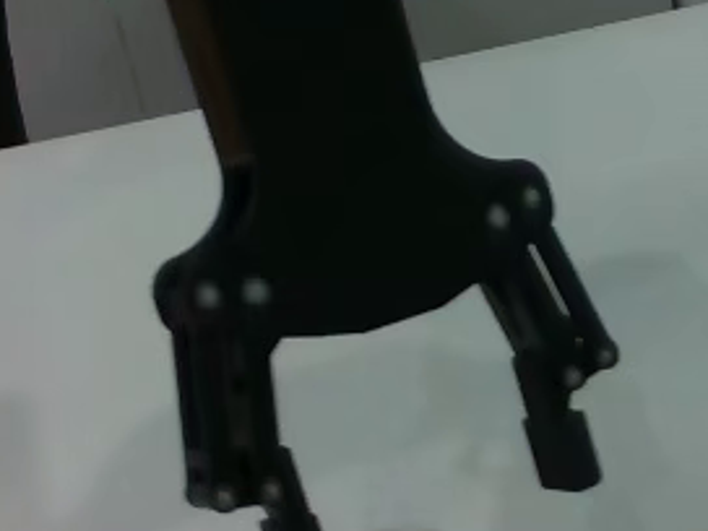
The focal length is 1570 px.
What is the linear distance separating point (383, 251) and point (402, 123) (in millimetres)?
27

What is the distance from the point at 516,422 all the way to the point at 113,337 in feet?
0.55

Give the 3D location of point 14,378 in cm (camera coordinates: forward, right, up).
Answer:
(58.2, -12.0, -4.1)

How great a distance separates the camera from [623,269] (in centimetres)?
57.9

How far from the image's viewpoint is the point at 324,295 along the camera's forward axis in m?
0.34

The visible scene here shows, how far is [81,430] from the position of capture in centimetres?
54.8

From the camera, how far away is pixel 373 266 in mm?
339

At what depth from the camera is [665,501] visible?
1.522 ft

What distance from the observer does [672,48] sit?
0.74 m

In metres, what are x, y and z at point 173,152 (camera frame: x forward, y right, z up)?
(0.725, -0.080, 0.051)

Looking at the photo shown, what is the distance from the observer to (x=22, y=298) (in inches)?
24.86

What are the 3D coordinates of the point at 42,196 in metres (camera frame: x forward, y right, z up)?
(0.705, -0.133, 0.029)

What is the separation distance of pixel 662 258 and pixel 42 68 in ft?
4.99

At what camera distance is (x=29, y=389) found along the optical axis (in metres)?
0.57

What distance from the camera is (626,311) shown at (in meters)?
0.56

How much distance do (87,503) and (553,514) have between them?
15.0cm

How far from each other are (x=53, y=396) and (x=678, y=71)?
32.3 cm
